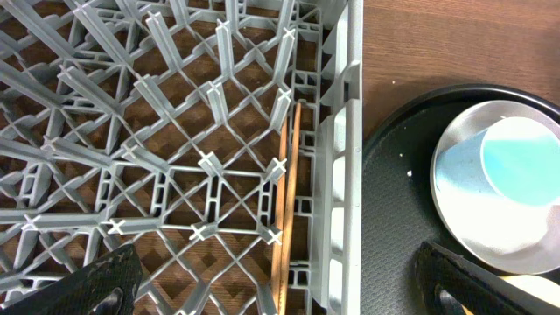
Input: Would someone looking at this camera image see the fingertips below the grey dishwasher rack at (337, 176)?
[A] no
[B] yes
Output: [B] yes
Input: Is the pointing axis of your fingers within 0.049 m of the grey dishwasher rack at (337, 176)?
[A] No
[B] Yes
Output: [A] No
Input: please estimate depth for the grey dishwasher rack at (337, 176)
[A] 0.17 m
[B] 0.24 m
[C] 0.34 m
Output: [B] 0.24 m
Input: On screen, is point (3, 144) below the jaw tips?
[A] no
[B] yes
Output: [A] no
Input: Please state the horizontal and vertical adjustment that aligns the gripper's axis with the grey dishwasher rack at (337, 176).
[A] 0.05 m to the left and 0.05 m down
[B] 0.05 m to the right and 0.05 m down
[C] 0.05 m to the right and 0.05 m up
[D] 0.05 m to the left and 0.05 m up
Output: [B] 0.05 m to the right and 0.05 m down
